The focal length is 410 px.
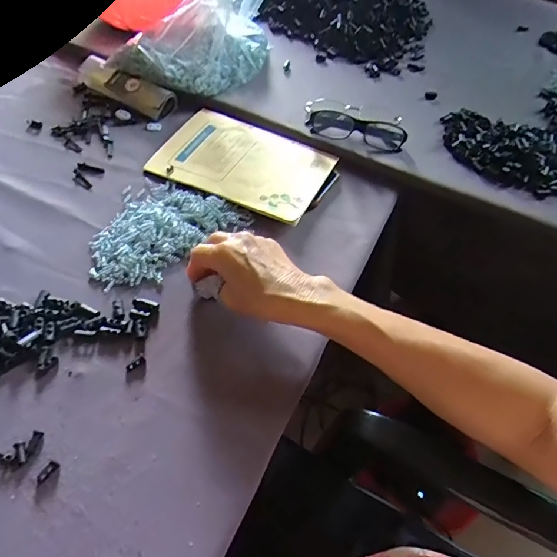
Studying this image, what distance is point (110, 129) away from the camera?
22.02 inches

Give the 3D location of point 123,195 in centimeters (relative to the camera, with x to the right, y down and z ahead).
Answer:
(-18.1, -9.7, 48.5)

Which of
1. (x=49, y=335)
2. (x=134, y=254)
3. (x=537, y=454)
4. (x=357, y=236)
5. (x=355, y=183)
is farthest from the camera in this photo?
(x=355, y=183)

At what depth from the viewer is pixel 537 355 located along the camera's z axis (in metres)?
0.672

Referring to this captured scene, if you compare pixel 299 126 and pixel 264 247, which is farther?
pixel 299 126

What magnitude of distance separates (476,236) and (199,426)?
0.451 m

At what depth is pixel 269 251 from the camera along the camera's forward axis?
36.1cm

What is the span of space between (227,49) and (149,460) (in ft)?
1.885

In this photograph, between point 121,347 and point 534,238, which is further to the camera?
point 534,238

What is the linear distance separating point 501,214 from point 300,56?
441 mm

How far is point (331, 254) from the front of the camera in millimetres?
460

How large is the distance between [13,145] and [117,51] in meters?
0.200

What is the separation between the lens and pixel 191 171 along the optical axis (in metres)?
0.510

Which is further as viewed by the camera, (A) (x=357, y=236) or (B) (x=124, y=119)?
(B) (x=124, y=119)

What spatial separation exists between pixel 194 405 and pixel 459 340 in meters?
0.227

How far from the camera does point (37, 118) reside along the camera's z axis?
56.5 centimetres

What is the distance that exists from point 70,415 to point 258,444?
0.150 m

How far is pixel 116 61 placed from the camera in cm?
60.0

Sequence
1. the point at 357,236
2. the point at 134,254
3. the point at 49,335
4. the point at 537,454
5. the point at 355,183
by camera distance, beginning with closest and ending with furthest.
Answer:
the point at 537,454 < the point at 49,335 < the point at 134,254 < the point at 357,236 < the point at 355,183

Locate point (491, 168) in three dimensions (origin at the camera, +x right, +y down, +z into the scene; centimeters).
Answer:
(27.8, -14.4, 54.1)

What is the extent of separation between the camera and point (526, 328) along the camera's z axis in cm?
65.2

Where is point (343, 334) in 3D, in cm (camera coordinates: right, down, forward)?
(5.3, 4.6, 33.7)

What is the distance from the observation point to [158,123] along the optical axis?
58.3cm
